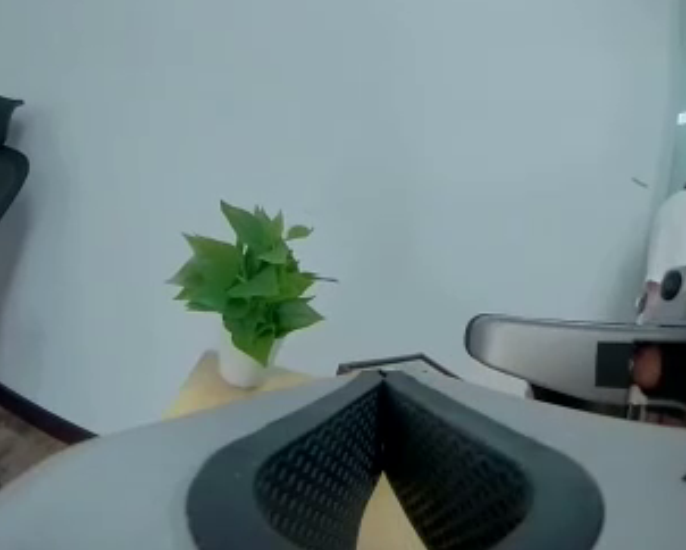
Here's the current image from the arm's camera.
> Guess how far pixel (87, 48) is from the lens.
About 77.6 centimeters.
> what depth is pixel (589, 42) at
About 80.5 centimeters.
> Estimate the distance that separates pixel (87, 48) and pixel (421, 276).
About 122.4 centimeters.
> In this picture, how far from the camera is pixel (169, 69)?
About 80.7 centimeters.
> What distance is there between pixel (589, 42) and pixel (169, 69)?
About 135.3 centimeters.
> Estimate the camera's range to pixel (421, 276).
About 96.7 centimeters.
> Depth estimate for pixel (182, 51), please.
About 79.6 centimeters.
